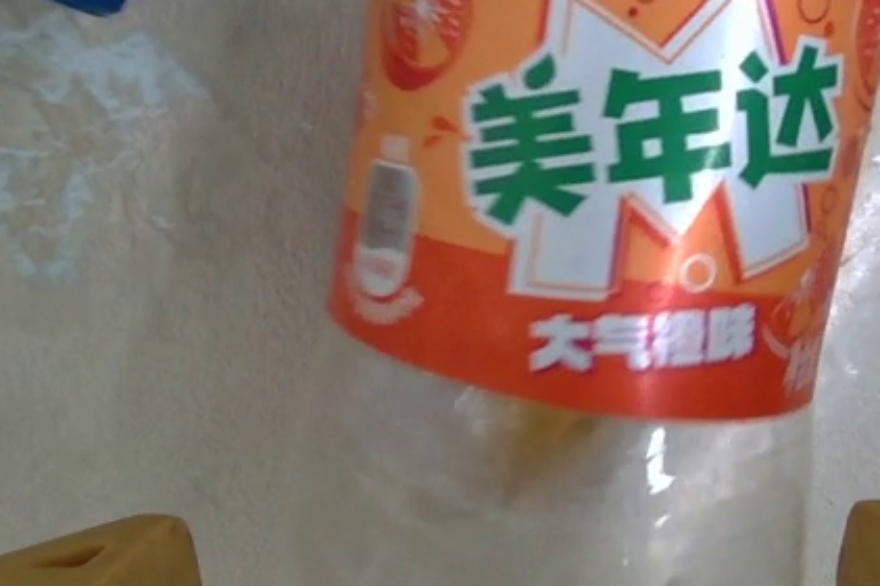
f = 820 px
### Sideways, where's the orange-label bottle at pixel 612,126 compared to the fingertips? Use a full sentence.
To be in line with the orange-label bottle at pixel 612,126, the fingertips should slide 8 mm to the right.

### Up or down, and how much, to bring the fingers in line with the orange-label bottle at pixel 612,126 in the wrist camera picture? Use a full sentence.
In end-effector coordinates, the vertical delta from the gripper's pointing axis to the orange-label bottle at pixel 612,126 is 51 mm up.

